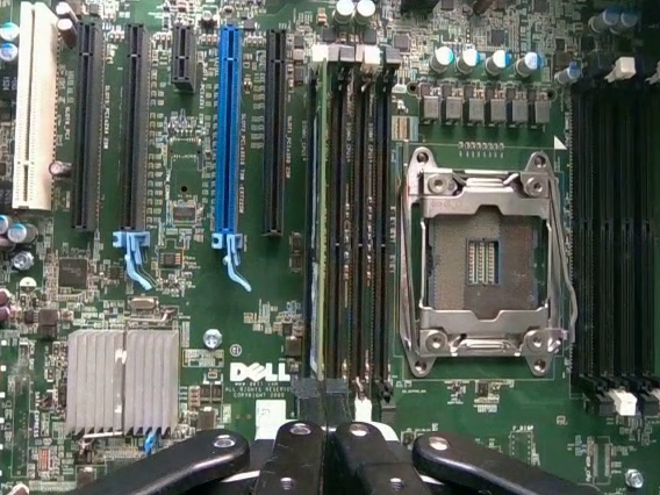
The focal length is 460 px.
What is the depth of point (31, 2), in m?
0.20
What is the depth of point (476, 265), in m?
0.21
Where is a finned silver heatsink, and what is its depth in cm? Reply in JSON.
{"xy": [124, 380], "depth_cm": 19.3}
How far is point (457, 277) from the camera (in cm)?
20.7
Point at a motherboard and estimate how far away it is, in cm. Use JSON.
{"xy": [366, 167], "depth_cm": 20.6}
